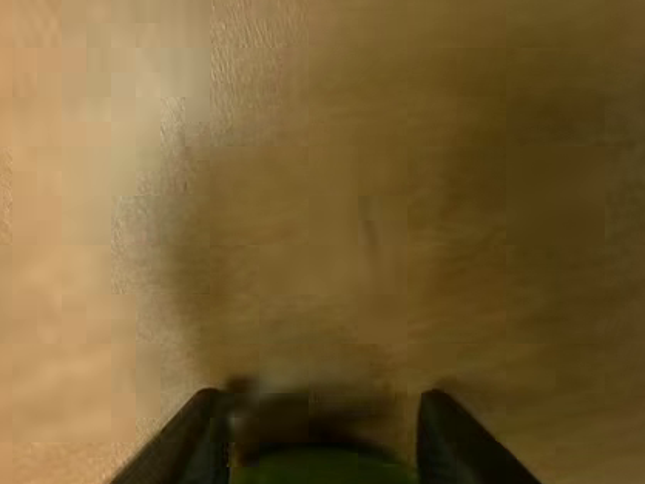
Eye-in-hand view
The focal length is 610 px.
[request] Check whether the distance from the camera to the point at (505, 464) exceeds 0.04m.
1. No
2. Yes
[reply] 2. Yes
[request] Check whether the distance from the camera to the point at (114, 144) exceeds 0.2m.
1. Yes
2. No
[reply] 2. No
[request] Check whether the distance from the camera to the point at (159, 372) exceeds 0.2m.
1. Yes
2. No
[reply] 2. No
[request] Check whether the distance from the camera to the point at (287, 389) exceeds 0.13m.
1. Yes
2. No
[reply] 2. No
[request] Check whether the distance from the camera to the point at (226, 399) exceeds 0.046m.
1. Yes
2. No
[reply] 1. Yes
